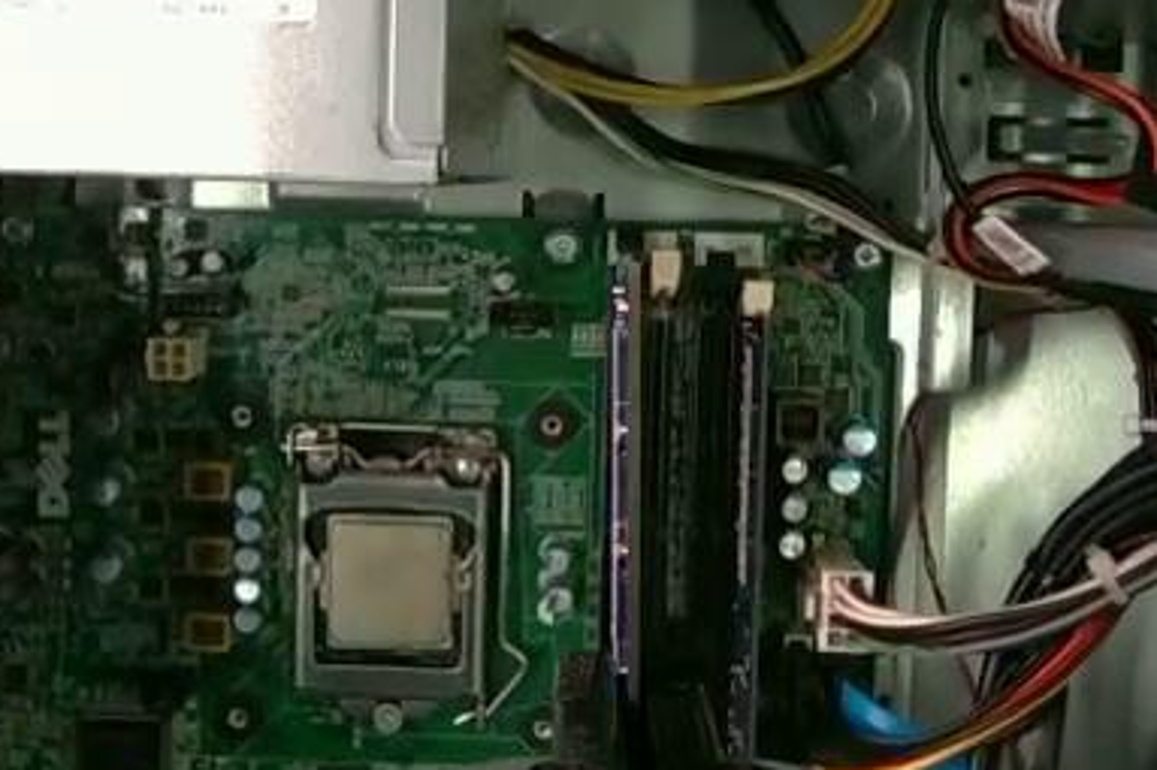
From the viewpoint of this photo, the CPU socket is 283 mm away.
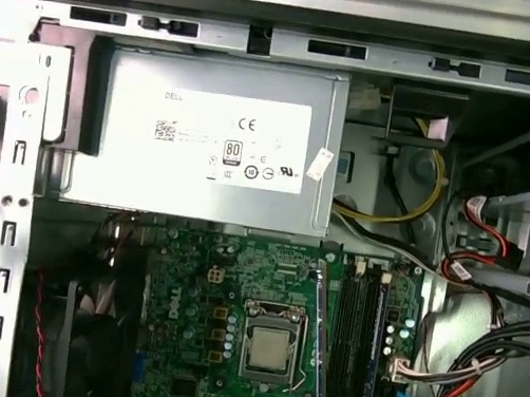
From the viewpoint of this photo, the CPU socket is 342 mm away.
